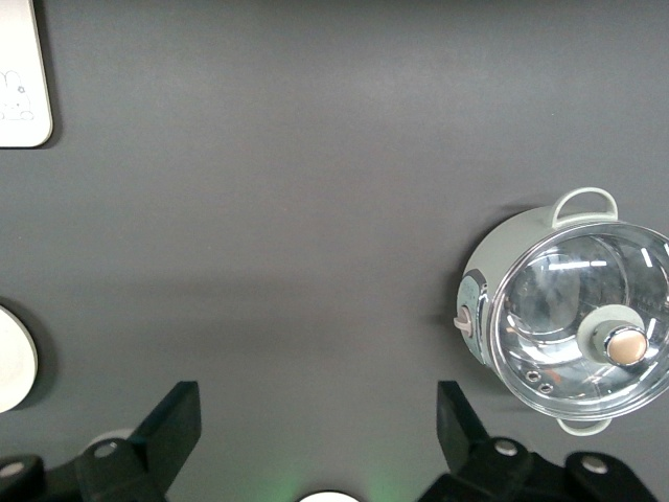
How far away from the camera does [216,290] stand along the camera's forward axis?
0.592m

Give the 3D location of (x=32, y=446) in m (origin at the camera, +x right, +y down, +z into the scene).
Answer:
(-0.501, 0.319, 0.661)

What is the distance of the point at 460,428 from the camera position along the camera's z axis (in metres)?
0.116

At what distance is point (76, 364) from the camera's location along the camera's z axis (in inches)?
24.67

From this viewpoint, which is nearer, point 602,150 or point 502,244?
point 502,244

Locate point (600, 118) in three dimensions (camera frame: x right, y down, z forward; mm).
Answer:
(345, -175, 525)

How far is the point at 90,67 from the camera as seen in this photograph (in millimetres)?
527

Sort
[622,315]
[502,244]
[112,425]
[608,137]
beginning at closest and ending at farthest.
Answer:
[622,315] < [502,244] < [608,137] < [112,425]

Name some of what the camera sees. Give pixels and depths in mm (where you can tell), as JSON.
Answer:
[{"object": "glass lid", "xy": [585, 320]}, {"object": "tray", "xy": [24, 74], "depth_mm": 530}, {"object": "plate", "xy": [14, 360], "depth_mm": 614}]

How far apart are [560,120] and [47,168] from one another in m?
0.701

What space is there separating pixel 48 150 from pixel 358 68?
0.437 metres

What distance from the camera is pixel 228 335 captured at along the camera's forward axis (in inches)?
23.96

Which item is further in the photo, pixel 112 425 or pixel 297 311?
pixel 112 425

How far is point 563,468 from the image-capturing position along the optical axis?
10.2 centimetres

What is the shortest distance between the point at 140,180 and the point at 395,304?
40.0 centimetres

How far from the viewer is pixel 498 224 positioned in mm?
560

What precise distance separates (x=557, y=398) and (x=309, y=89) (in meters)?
0.489

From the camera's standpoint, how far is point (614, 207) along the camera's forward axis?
0.444m
